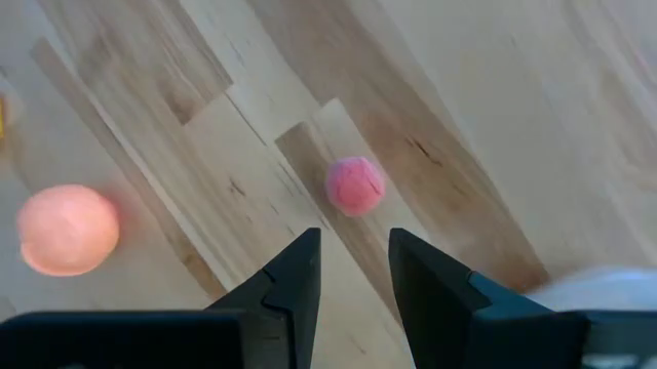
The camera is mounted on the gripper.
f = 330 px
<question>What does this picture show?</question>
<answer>It shows a view from above of a gripper's open dark fingers near a small pink roundish object on a wood-patterned surface, with a larger peach-coloured round object to the left.</answer>
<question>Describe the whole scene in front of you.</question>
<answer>My two dark gripper fingers reach in from the bottom over a light wood-patterned surface. A small pink, roundish object lies just beyond the fingertips, and a smooth peach-coloured round object sits to the left. A bit of something yellow shows at the left edge, and a blurry whitish object is partly visible at the lower right.</answer>
<question>What's the small pink ball at (353, 185)'s width? Roughly is fine.</question>
<answer>Around 0.03 m.</answer>
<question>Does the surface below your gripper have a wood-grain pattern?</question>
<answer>Yes, it does.</answer>
